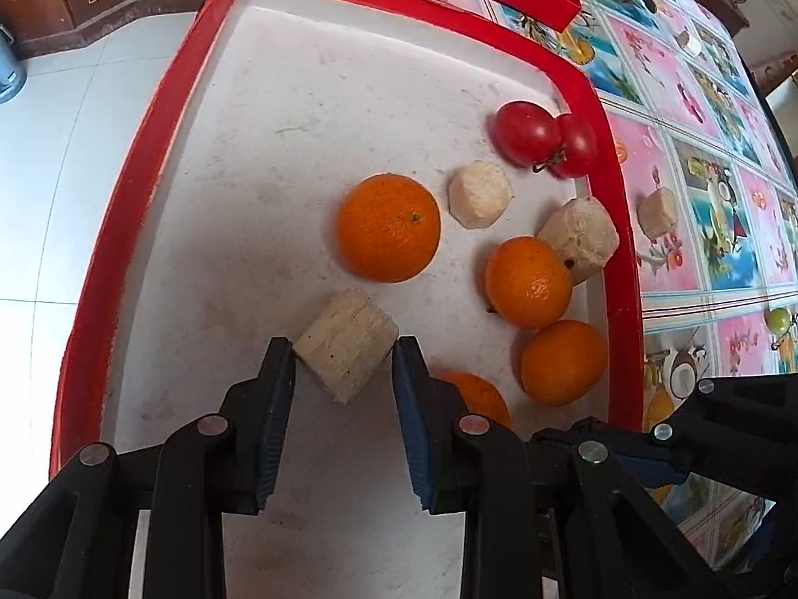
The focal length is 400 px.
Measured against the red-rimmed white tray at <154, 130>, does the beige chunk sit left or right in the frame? Right
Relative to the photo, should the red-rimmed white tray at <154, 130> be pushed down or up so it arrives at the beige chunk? Down
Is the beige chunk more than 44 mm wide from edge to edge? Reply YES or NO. NO
